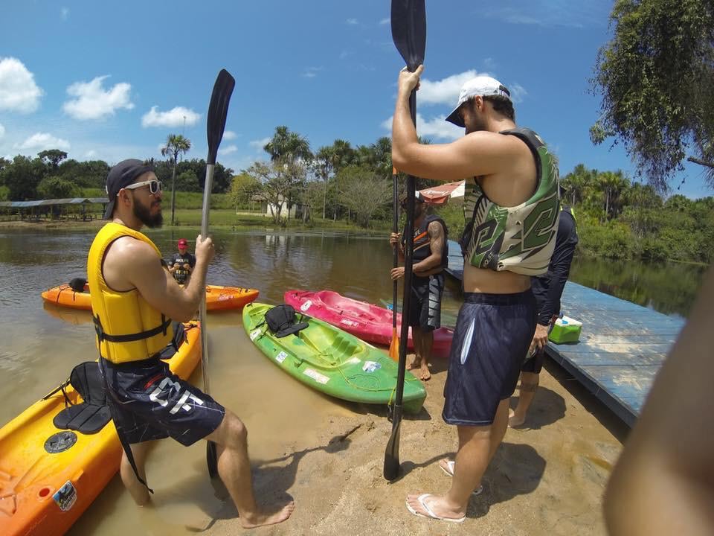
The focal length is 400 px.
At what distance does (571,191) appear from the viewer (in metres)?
43.6

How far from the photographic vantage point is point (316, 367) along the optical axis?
5426 millimetres

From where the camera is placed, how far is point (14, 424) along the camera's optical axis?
365cm

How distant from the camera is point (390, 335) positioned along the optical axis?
6.91 meters

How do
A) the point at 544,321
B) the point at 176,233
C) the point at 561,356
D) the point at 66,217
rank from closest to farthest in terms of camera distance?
the point at 544,321 → the point at 561,356 → the point at 176,233 → the point at 66,217

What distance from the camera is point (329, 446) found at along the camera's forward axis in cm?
405

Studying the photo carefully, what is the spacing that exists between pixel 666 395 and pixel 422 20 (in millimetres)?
3088

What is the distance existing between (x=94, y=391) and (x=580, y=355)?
19.2ft

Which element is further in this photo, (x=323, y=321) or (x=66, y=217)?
(x=66, y=217)

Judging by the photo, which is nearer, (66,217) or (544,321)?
(544,321)

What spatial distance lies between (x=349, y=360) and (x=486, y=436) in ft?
10.1

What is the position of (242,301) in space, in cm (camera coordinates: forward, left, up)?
(919, 261, -77)

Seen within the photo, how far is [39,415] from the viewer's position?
12.5ft

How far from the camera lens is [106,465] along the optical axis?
11.5ft

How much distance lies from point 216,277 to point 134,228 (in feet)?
40.5

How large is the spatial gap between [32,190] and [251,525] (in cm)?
5883

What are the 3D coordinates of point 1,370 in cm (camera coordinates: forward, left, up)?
(618, 546, -157)

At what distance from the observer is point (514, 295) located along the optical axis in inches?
94.0

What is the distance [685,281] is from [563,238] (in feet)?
70.4

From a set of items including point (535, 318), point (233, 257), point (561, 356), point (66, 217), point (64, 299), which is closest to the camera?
point (535, 318)

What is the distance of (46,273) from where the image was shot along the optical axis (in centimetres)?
1448

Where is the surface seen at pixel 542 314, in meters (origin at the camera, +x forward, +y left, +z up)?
(3.71, -1.71, -0.43)

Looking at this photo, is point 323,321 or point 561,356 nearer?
point 561,356
